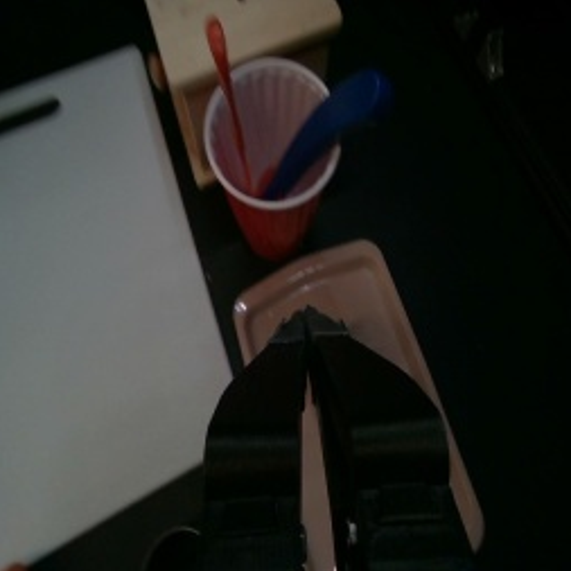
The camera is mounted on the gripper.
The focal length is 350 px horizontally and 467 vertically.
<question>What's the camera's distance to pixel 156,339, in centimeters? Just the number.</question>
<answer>32.4</answer>
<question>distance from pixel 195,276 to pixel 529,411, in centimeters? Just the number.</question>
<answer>31.9</answer>
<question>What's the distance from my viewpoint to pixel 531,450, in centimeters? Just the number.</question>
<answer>29.8</answer>
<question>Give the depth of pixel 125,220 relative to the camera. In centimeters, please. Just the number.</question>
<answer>36.1</answer>
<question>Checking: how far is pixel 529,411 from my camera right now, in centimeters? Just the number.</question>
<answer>30.8</answer>
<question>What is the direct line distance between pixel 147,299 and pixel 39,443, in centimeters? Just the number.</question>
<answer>12.5</answer>
